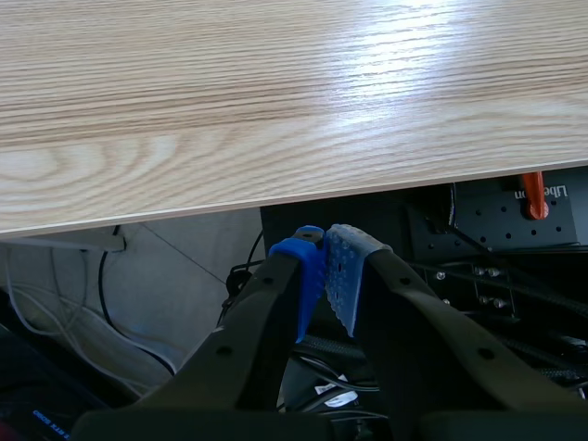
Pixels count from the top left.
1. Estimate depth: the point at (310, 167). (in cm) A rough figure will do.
17
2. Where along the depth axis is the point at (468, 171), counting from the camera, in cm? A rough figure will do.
17
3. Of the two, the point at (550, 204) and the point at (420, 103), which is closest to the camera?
point at (420, 103)
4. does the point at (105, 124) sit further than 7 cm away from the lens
yes
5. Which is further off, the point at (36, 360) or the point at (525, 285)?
point at (36, 360)
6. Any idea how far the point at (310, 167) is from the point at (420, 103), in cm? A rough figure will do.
6
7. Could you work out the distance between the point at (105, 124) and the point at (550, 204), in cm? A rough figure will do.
45
